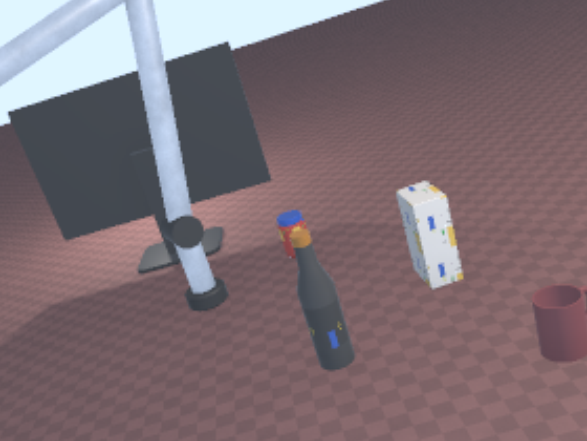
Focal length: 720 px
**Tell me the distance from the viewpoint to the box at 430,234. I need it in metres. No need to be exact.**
Approximately 1.3m.

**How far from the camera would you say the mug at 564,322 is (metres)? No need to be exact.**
Approximately 1.0m.

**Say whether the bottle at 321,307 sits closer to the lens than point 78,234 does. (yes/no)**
Yes.

